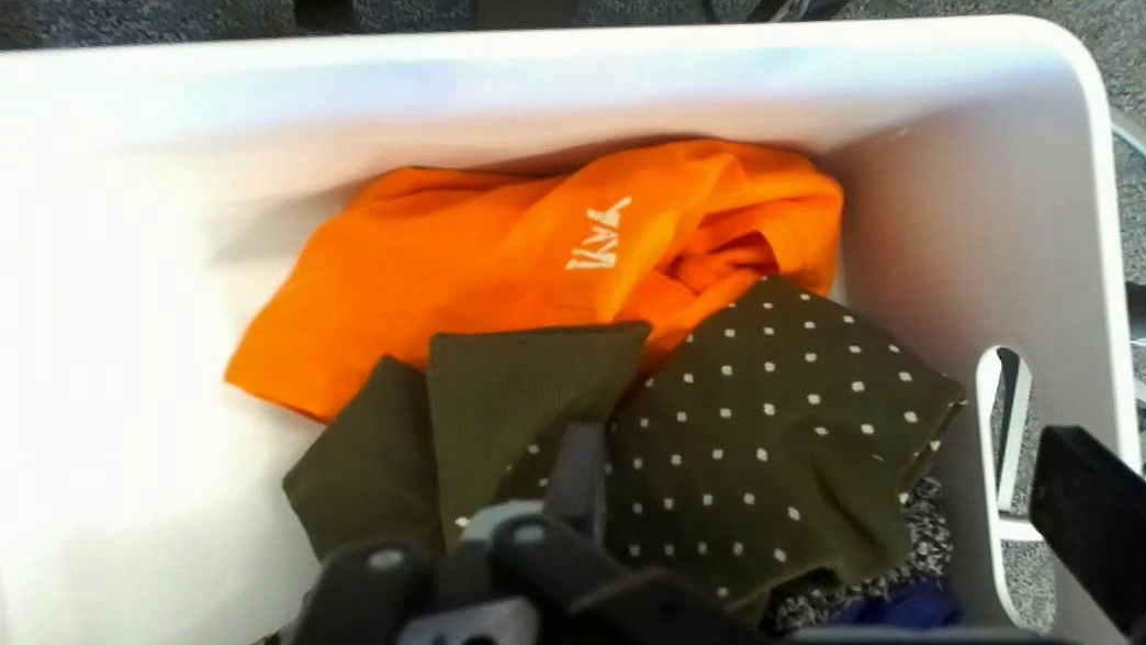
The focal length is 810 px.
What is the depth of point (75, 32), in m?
0.91
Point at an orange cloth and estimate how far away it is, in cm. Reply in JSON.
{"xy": [481, 259], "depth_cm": 28.1}
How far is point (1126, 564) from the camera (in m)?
0.13
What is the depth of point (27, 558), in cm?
30.6
